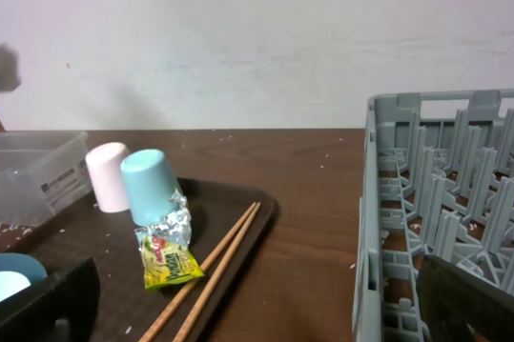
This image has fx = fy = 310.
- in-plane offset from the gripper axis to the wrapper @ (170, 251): left: 94 millimetres; down: 137 millimetres
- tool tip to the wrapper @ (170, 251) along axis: 181 millimetres
